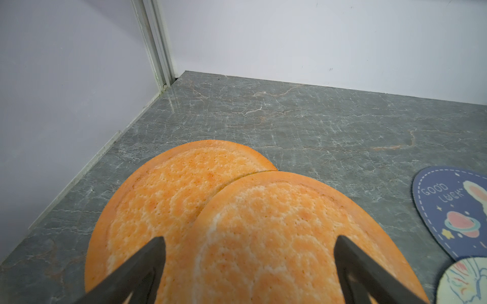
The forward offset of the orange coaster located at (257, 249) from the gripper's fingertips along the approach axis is 1.8 in.
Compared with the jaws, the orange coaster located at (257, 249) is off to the right.
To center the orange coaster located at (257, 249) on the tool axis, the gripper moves 0.5 in to the right and 2.7 in down.
